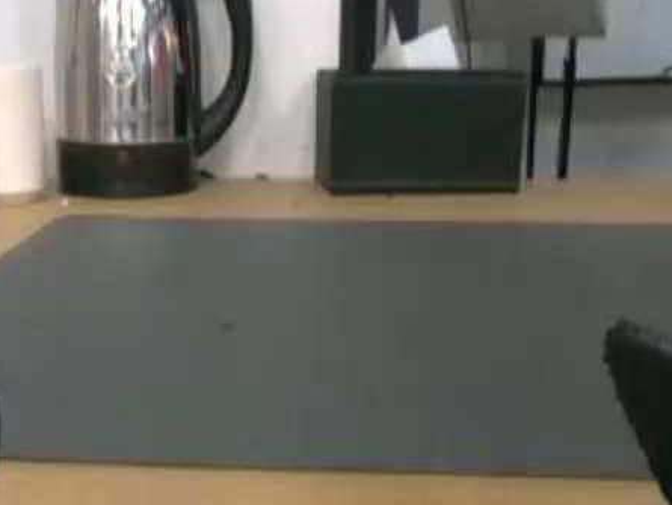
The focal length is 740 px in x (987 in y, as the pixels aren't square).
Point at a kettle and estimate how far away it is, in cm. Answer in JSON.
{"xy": [133, 123], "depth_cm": 72.2}
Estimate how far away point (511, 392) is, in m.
0.282
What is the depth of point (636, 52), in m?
2.585
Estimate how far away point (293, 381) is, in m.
0.295
